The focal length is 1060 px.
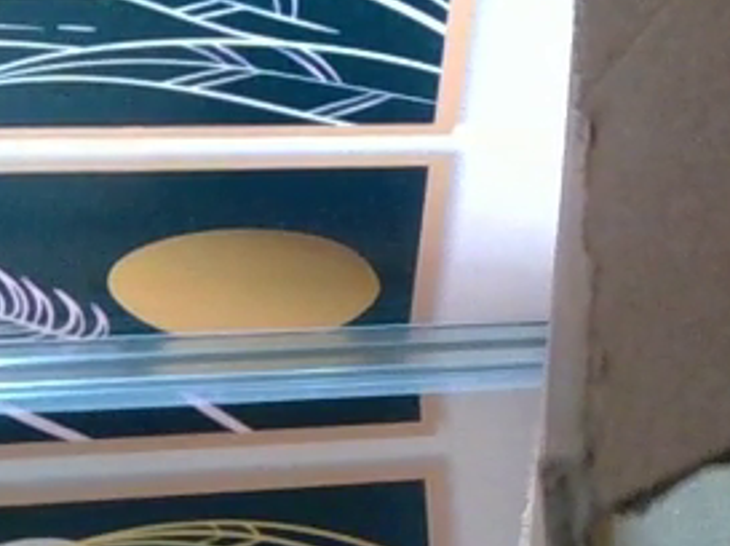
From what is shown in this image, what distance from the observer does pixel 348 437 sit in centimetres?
80.8

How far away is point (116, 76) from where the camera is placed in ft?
1.772

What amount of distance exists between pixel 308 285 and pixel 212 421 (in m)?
0.141

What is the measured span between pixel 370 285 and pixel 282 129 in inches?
7.64

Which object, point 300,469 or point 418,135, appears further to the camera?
point 300,469

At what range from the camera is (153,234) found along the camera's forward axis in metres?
0.677

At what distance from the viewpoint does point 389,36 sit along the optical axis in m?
0.516

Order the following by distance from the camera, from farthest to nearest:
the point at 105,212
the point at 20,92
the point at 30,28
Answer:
the point at 105,212 → the point at 20,92 → the point at 30,28

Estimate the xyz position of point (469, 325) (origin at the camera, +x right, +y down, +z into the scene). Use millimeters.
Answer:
(82, 40, 817)

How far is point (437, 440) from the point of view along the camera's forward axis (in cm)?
80.6

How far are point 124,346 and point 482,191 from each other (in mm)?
309

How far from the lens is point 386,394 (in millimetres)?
814

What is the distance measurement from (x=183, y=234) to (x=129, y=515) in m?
0.227

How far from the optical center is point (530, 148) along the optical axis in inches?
23.85

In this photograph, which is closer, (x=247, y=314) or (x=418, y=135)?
(x=418, y=135)

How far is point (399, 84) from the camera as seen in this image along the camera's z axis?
0.551 meters

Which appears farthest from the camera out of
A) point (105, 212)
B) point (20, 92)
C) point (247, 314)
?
point (247, 314)

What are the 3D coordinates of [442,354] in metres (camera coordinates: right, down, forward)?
(0.061, 0.063, 0.817)

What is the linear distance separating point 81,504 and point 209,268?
0.202 meters

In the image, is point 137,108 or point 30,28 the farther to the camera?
point 137,108

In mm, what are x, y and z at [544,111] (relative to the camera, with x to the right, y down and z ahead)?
(99, -89, 574)

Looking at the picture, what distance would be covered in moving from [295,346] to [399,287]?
10.2cm

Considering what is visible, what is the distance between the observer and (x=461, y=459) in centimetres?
79.9
